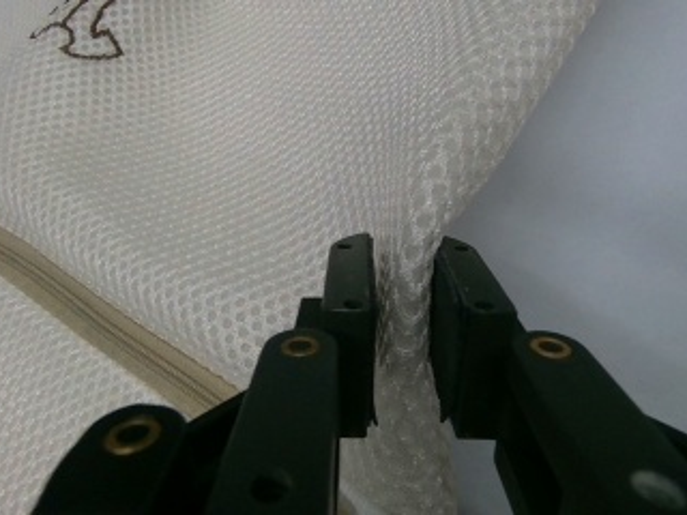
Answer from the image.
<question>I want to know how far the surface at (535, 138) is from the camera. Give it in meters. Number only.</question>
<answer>0.147</answer>
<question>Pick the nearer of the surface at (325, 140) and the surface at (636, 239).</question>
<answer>surface at (636, 239)</answer>
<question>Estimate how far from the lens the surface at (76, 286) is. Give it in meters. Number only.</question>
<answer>0.172</answer>
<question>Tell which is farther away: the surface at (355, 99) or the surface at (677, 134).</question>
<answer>surface at (355, 99)</answer>
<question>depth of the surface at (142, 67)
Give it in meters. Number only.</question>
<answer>0.205</answer>
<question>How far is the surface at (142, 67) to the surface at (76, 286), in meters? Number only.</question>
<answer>0.100</answer>
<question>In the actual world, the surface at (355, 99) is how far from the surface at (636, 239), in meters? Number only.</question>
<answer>0.103</answer>
